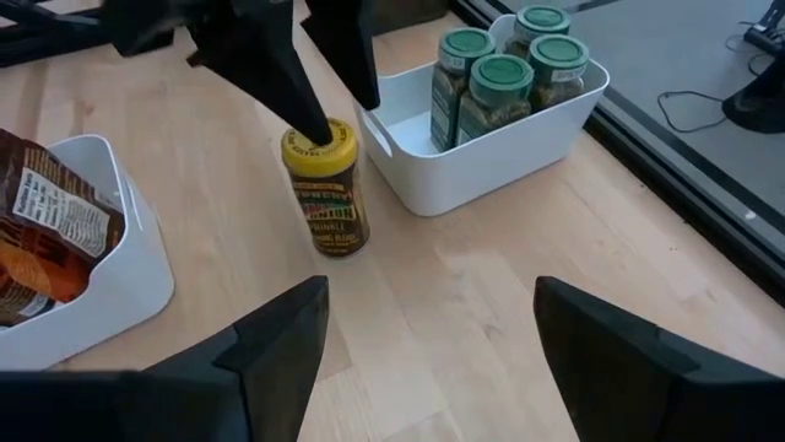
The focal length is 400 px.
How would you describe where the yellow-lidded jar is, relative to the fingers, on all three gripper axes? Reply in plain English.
The end effector reaches the yellow-lidded jar with its fingertips after moving 5.6cm left, 0.1cm up and 14.6cm forward.

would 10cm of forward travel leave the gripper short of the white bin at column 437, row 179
Yes

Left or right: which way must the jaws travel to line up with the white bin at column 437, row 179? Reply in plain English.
Compared with the jaws, the white bin at column 437, row 179 is off to the right.

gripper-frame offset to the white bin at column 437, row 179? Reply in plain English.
Using the gripper's own axes, the move from the fingertips to the white bin at column 437, row 179 is 2.1cm right, 2.0cm down and 19.9cm forward.

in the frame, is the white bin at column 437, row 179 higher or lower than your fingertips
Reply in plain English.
In the frame, the white bin at column 437, row 179 appears higher than the fingertips.

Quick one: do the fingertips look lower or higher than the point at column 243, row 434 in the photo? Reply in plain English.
In the photo, the fingertips appear higher than the point at column 243, row 434.

